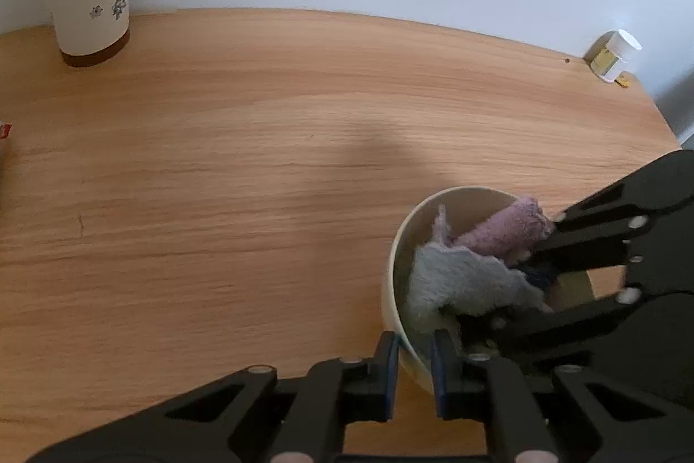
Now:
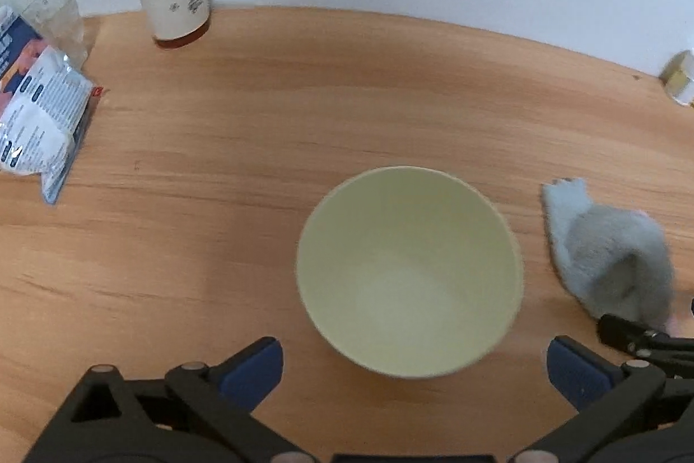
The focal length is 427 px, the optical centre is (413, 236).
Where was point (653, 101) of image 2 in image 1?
[583, 83]
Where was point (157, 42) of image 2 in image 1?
[67, 61]
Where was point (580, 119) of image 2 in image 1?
[536, 108]
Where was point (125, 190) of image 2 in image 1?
[74, 260]
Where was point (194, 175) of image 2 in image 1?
[163, 224]
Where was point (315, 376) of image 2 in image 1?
[397, 432]
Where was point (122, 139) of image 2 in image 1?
[50, 191]
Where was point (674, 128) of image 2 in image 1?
[608, 106]
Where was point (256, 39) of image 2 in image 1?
[190, 48]
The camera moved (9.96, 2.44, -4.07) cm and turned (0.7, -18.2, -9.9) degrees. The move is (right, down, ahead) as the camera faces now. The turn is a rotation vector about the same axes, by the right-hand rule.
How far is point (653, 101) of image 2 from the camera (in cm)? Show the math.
Same point in image 1: (583, 83)
Lens distortion: too large to triangulate
Estimated depth: about 42.3 cm
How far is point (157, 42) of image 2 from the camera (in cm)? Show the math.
Same point in image 1: (67, 61)
Lens distortion: too large to triangulate
Estimated depth: about 34.2 cm
